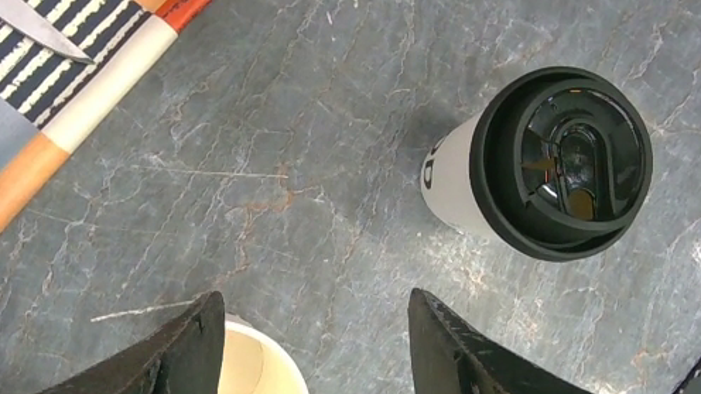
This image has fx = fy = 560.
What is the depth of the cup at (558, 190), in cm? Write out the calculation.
Real span ≈ 8.3 cm
Edge pixels: (489, 106), (605, 246)
Apparent span = √((605 − 489)² + (246 − 106)²) = 182 px
Distance from the camera = focal length × real span / apparent span = 560 × 8.3 / 182 = 25.5 cm
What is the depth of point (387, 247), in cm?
35.6
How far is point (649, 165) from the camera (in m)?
0.245
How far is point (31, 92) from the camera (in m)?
0.314
